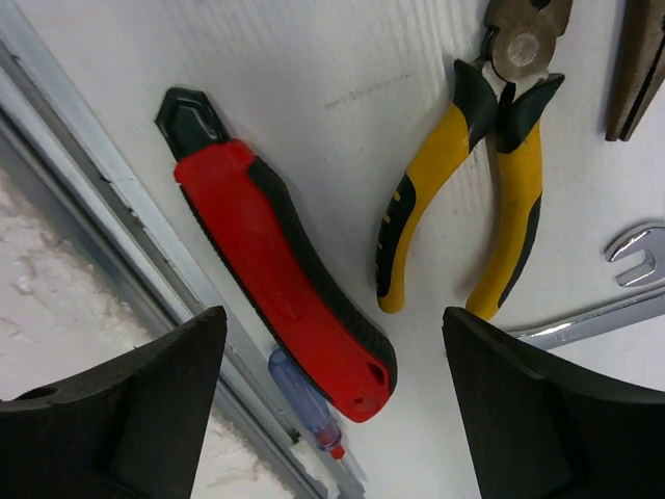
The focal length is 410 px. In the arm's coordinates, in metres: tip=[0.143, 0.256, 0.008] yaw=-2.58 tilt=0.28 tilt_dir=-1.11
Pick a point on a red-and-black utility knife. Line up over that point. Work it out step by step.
Red-and-black utility knife: at (281, 281)
Spot straight below the gripper: (331, 293)
Error right in the picture ~ -0.018 m
Error up in the picture ~ 0.009 m
Picture right, in the arm's axes = (cos(yaw), sin(yaw)) = (cos(-2.58), sin(-2.58)) = (-0.846, -0.533)
Picture up, in the arm's axes = (-sin(yaw), cos(yaw)) = (0.533, -0.846)
Move = error right * picture right + error up * picture up = -0.018 * (-0.846, -0.533) + 0.009 * (0.533, -0.846) = (0.020, 0.002) m
Goal = tip + move = (0.143, 0.256) + (0.020, 0.002) = (0.163, 0.258) m
Distance to move = sqrt(0.020**2 + 0.002**2) = 0.02010 m
Lined up to begin with (within 0.02 m)? 0.02010 >= 0.02, so no
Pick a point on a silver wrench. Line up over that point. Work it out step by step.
Silver wrench: at (623, 301)
Spot straight below the gripper: (331, 293)
Error right in the picture ~ 0.133 m
Error up in the picture ~ -0.020 m
Picture right, in the arm's axes = (cos(yaw), sin(yaw)) = (cos(-2.58), sin(-2.58)) = (-0.846, -0.533)
Picture up, in the arm's axes = (-sin(yaw), cos(yaw)) = (0.533, -0.846)
Move = error right * picture right + error up * picture up = 0.133 * (-0.846, -0.533) + (-0.020) * (0.533, -0.846) = (-0.123, -0.054) m
Goal = tip + move = (0.143, 0.256) + (-0.123, -0.054) = (0.020, 0.202) m
Distance to move = sqrt((-0.123)**2 + (-0.054)**2) = 0.134 m
Lined up to begin with (within 0.02 m)? 0.134 >= 0.02, so no
